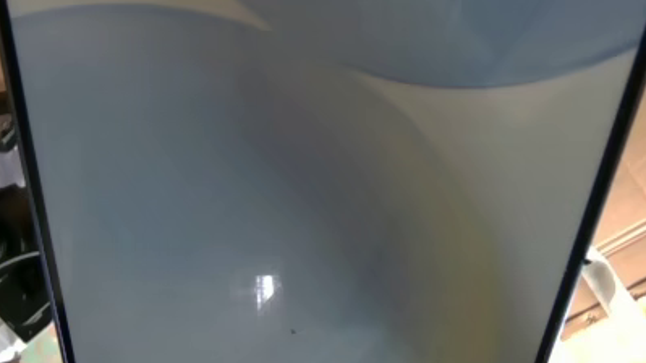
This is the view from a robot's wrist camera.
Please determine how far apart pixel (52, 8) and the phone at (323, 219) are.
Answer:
Approx. 4.2 cm.
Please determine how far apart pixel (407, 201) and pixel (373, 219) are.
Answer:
Approx. 0.5 cm.
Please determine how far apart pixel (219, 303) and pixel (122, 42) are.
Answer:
Approx. 3.8 cm.
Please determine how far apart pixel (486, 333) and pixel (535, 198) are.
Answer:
Approx. 2.2 cm.
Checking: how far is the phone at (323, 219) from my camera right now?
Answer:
Approx. 7.2 cm.
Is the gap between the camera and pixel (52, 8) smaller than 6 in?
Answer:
Yes.
